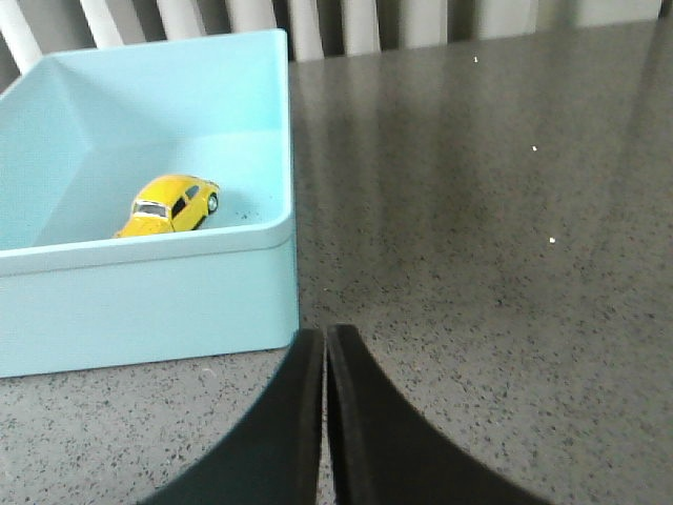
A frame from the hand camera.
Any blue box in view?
Yep.
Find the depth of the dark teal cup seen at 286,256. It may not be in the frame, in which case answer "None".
None
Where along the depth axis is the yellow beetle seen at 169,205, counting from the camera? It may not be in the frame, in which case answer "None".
Approximately 394 mm.
